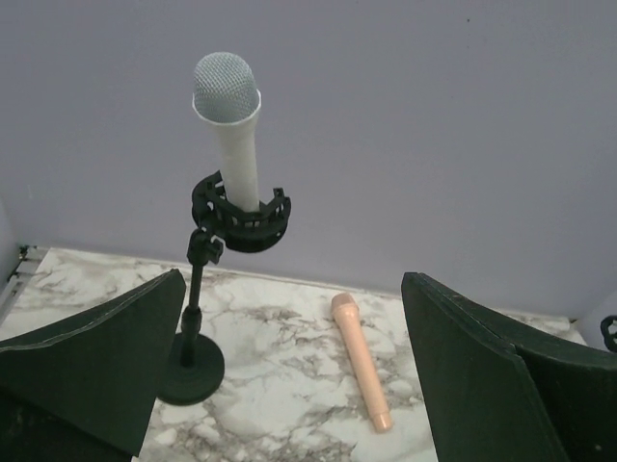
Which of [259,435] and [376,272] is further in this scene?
[376,272]

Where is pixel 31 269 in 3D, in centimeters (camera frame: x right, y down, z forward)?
(-44.8, 5.4, 59.8)

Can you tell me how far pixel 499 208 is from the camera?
2.105 feet

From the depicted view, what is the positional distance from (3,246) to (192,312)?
368 mm

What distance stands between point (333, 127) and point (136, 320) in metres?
0.456

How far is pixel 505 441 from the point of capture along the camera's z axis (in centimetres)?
7.5

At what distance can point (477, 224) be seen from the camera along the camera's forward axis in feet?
2.187

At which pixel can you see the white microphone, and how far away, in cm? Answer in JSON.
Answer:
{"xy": [234, 144], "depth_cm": 29.3}

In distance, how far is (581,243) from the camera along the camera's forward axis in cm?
71.6

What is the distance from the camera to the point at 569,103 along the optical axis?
1.686 ft

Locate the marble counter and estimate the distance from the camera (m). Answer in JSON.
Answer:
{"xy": [280, 403], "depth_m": 0.554}

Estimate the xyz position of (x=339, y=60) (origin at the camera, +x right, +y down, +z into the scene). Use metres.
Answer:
(0.035, -0.215, 0.460)

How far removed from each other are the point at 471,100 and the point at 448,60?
69 millimetres

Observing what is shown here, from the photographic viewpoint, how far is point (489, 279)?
777mm

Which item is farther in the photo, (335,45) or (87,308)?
(87,308)

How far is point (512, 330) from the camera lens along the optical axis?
8.8 cm

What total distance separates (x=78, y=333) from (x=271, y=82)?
1.460 ft

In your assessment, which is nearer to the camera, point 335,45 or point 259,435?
point 335,45

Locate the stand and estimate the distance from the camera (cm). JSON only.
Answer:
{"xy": [195, 318], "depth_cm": 45.4}

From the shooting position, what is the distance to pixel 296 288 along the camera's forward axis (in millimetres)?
722
